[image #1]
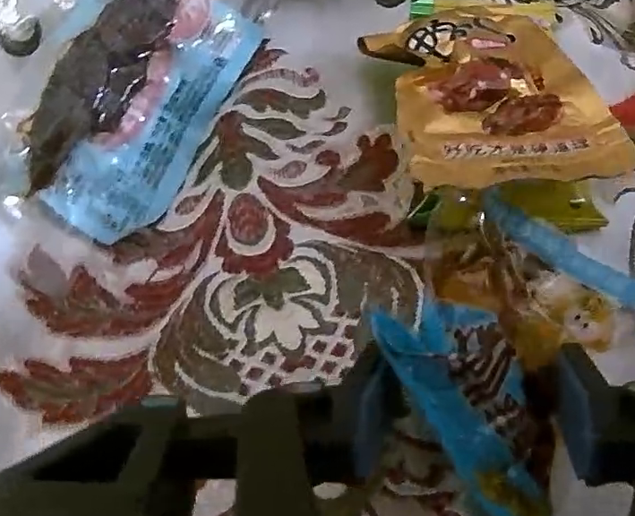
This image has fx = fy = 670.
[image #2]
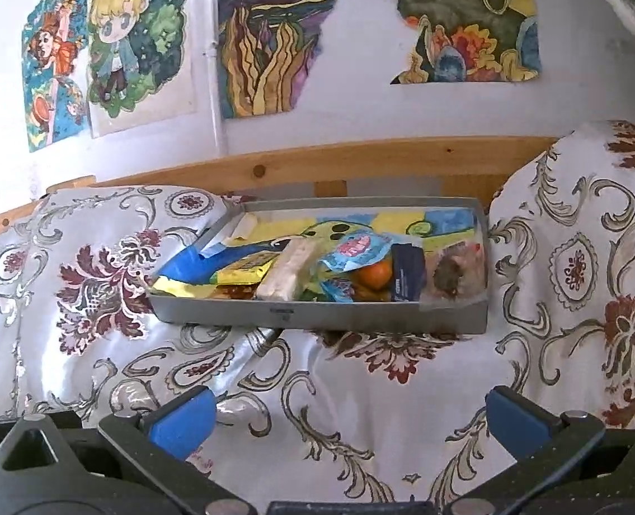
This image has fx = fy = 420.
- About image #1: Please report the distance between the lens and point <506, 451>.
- Approximately 13.6 cm.
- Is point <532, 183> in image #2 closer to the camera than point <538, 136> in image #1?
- No.
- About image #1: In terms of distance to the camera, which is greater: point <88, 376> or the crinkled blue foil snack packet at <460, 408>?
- Point <88, 376>.
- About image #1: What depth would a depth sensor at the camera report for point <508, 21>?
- Approximately 20.6 cm.
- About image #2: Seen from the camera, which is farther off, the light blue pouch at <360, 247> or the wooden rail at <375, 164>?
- The wooden rail.
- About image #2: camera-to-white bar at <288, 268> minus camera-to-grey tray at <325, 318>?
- Approximately 6.3 cm.
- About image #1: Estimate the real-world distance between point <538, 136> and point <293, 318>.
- Approximately 8.3 cm.
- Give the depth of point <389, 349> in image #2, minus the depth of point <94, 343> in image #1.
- 14.6 cm.
